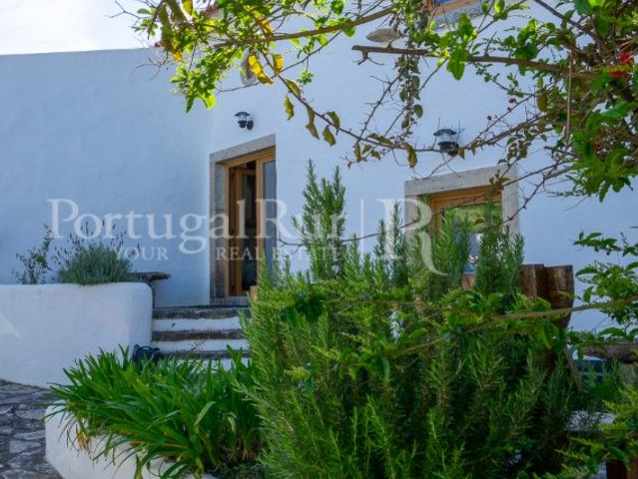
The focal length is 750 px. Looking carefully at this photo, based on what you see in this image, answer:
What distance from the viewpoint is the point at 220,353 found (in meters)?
7.77

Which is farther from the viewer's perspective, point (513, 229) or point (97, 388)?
point (513, 229)

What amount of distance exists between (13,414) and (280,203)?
3.86 m

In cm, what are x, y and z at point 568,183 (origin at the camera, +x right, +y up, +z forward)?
(192, 44, 602)

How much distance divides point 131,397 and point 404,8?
2491 mm

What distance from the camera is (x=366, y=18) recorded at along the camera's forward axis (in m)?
2.36

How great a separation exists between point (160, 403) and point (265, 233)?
593 cm

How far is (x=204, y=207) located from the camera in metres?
9.90

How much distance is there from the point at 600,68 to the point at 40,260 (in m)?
8.04

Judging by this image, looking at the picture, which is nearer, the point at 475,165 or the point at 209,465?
the point at 209,465

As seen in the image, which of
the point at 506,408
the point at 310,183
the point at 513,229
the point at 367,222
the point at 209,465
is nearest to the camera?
the point at 506,408

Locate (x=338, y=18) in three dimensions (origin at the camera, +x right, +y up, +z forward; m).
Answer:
(0.08, 0.88, 3.00)

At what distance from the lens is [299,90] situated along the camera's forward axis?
101 inches

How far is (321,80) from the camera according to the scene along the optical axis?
8214 millimetres

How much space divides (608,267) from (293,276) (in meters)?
1.32

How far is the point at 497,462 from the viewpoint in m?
2.39

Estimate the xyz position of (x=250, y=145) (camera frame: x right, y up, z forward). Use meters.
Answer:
(-0.86, 1.17, 9.26)

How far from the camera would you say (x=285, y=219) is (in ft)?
28.9

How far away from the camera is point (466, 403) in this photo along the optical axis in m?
2.46

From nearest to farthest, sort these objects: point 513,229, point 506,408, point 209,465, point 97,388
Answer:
point 506,408 < point 209,465 < point 97,388 < point 513,229

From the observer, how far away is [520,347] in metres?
2.56

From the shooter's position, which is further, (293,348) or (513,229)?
(513,229)

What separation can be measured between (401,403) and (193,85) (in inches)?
52.2
